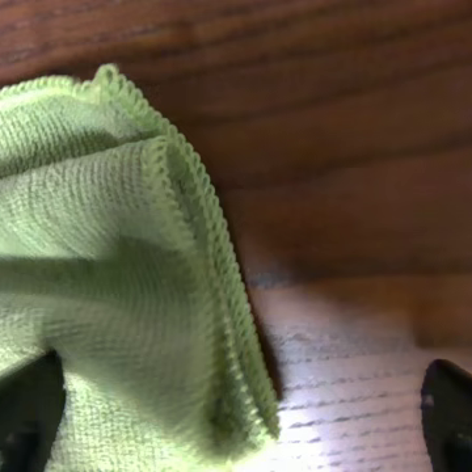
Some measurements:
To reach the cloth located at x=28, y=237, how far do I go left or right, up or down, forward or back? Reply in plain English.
Move the gripper 5.3 cm to the left, 2.6 cm up and 2.4 cm forward.
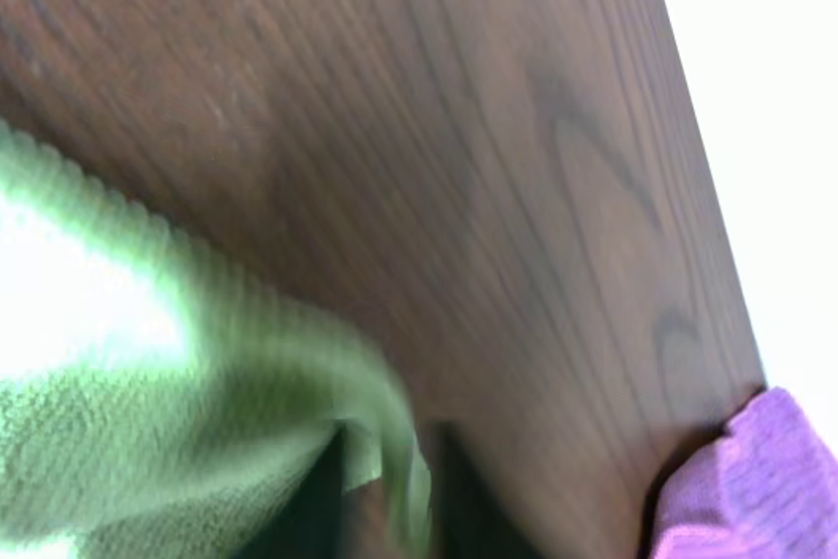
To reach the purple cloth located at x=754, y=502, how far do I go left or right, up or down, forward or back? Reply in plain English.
Move the gripper 18.3 cm to the right, 14.3 cm down and 11.6 cm forward.
